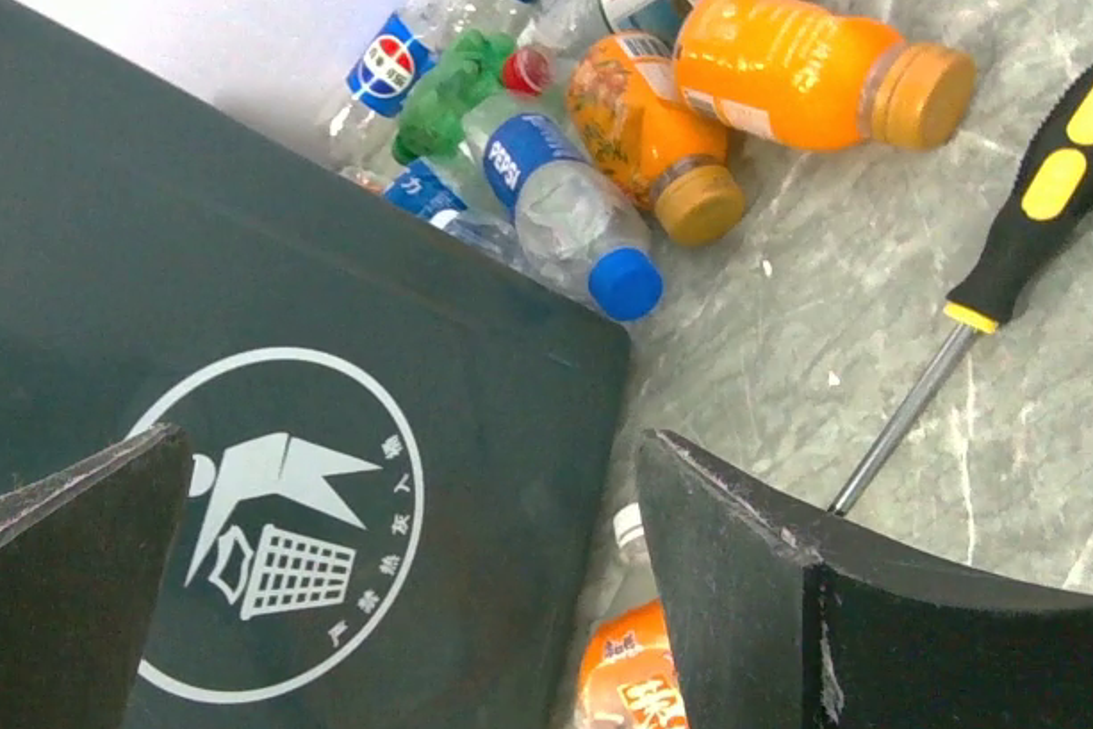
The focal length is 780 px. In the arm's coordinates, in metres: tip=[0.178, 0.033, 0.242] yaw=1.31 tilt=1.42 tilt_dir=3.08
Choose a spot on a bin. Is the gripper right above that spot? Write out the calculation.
Bin: at (95, 271)
Going straight down, the gripper lands at: (954, 573)
Error right in the picture ≈ -0.111 m
Error up in the picture ≈ 0.077 m
Picture right, in the arm's axes = (cos(yaw), sin(yaw)) = (cos(1.31), sin(1.31)) = (0.258, 0.966)
Picture up, in the arm's axes = (-sin(yaw), cos(yaw)) = (-0.966, 0.258)
Move = error right × picture right + error up × picture up = -0.111 × (0.258, 0.966) + 0.077 × (-0.966, 0.258) = (-0.103, -0.087) m
Goal = tip + move = (0.178, 0.033) + (-0.103, -0.087) = (0.075, -0.054) m
Distance to move = √((-0.103)² + (-0.087)²) = 0.135 m
Lined up (within 0.02 m)? 0.135 ≥ 0.02, so no
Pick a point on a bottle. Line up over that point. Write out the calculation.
Bottle: at (803, 75)
Going straight down, the gripper lands at: (954, 573)
Error right in the picture ≈ 0.016 m (measured parallel to the ground, though from here the point appears left of the landing spot)
Error up in the picture ≈ 0.193 m
Picture right, in the arm's axes = (cos(yaw), sin(yaw)) = (cos(1.31), sin(1.31)) = (0.258, 0.966)
Picture up, in the arm's axes = (-sin(yaw), cos(yaw)) = (-0.966, 0.258)
Move = error right × picture right + error up × picture up = 0.016 × (0.258, 0.966) + 0.193 × (-0.966, 0.258) = (-0.182, 0.065) m
Goal = tip + move = (0.178, 0.033) + (-0.182, 0.065) = (-0.004, 0.098) m
Distance to move = √((-0.182)² + 0.065²) = 0.193 m
Already lined up (within 0.02 m)? 0.193 ≥ 0.02, so no
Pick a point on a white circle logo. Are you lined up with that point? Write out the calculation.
White circle logo: at (293, 549)
Going straight down, the gripper lands at: (954, 573)
Error right in the picture ≈ -0.149 m
Error up in the picture ≈ 0.010 m
Picture right, in the arm's axes = (cos(yaw), sin(yaw)) = (cos(1.31), sin(1.31)) = (0.258, 0.966)
Picture up, in the arm's axes = (-sin(yaw), cos(yaw)) = (-0.966, 0.258)
Move = error right × picture right + error up × picture up = -0.149 × (0.258, 0.966) + 0.010 × (-0.966, 0.258) = (-0.048, -0.141) m
Goal = tip + move = (0.178, 0.033) + (-0.048, -0.141) = (0.130, -0.108) m
Distance to move = √((-0.048)² + (-0.141)²) = 0.149 m
Lined up (within 0.02 m)? 0.149 ≥ 0.02, so no
